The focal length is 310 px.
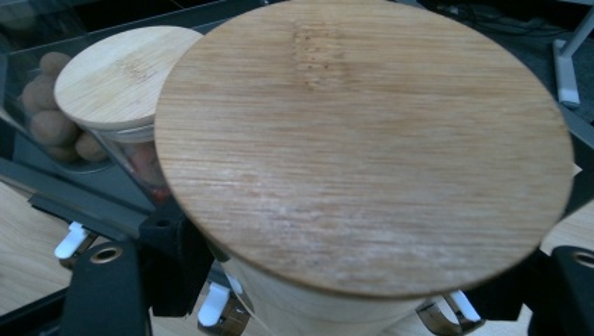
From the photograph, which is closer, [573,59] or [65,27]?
[65,27]

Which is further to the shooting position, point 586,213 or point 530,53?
point 530,53

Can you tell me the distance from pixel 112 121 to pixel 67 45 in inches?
3.21

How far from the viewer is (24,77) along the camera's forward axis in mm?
150

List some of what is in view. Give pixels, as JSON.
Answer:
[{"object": "wooden lid", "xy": [364, 147]}]

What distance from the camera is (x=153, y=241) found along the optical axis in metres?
0.079

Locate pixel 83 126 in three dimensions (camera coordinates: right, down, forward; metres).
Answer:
(-0.083, -0.016, 0.117)

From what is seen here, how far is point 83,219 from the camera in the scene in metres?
0.191

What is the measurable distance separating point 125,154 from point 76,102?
2.6 cm

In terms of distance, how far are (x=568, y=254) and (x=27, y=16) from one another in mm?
214

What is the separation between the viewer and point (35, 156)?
8.54 inches

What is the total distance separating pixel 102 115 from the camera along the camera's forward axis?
0.113 meters

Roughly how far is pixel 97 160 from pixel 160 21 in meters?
0.163

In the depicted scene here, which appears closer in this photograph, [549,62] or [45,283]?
[45,283]

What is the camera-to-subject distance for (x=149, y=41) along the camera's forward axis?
14.2 centimetres

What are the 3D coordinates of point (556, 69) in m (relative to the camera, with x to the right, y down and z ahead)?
(1.153, -0.436, 1.338)

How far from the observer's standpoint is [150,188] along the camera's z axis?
0.507ft

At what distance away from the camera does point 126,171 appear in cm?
14.7
